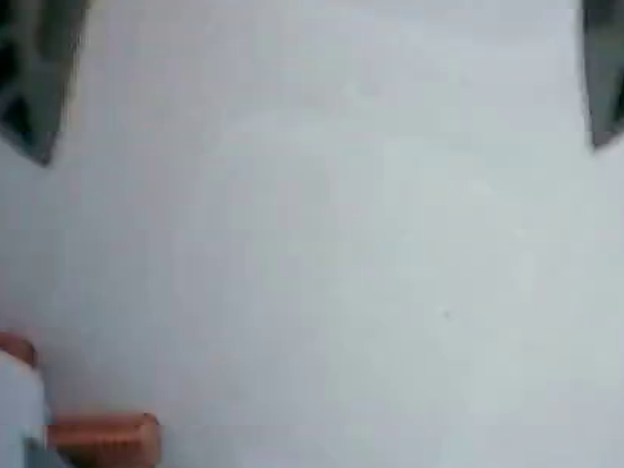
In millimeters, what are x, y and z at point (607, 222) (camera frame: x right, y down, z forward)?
(96, -4, 221)

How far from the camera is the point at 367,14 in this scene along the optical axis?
0.769 feet

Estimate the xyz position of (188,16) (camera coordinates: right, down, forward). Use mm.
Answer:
(-40, -71, 234)

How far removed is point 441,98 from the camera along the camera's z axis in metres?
0.228

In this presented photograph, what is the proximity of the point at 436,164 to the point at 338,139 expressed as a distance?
0.108ft

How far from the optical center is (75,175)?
0.226m

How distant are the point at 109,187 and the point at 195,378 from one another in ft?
0.218

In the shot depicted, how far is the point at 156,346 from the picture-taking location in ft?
0.714

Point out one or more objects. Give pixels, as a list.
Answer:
- bolts (107, 441)

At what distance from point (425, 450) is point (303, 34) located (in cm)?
14.1

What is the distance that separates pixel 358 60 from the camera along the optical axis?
0.232 metres

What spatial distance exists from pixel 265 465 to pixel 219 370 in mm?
33

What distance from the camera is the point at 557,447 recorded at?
0.695 ft

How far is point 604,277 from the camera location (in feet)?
0.717

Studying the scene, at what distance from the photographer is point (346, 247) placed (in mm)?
221
